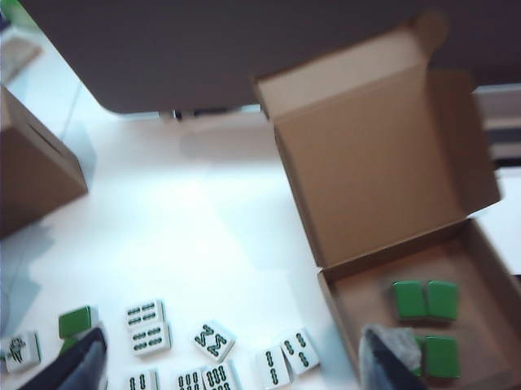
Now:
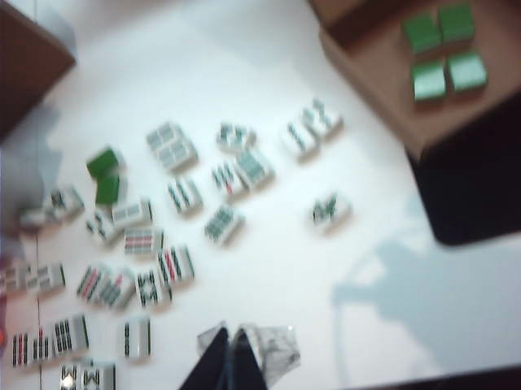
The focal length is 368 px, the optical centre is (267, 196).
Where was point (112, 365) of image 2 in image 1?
out of view
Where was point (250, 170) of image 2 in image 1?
[217, 387]
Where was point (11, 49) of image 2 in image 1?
[27, 181]
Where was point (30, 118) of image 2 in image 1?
[22, 236]
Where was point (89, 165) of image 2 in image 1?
[61, 317]
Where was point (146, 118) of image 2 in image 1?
[134, 279]
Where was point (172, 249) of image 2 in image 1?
out of view
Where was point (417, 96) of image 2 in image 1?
hidden
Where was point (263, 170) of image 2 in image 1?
out of view
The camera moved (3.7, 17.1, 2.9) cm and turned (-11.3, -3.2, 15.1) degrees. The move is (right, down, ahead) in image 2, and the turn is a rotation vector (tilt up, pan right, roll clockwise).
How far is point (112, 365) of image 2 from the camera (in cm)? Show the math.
Same point in image 1: out of view, so can't triangulate
Depth: about 45.5 cm
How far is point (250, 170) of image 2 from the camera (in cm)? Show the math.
Same point in image 1: (217, 387)
Lens distortion: small
Corrected for the turn = (217, 387) rotated by (11.3, 3.2, -15.1) degrees = (279, 306)
Parallax in y = 306 - 170 = 136 px
Pixels from centre = 306 - 196 = 110 px
Depth = (focal length * move down - pixels from centre * move ahead) / parallax = (368 * 17.1 - 110 * 2.9) / 136 = (6292.8 - 319) / 136 = 5973.8 / 136 = 43.9 cm
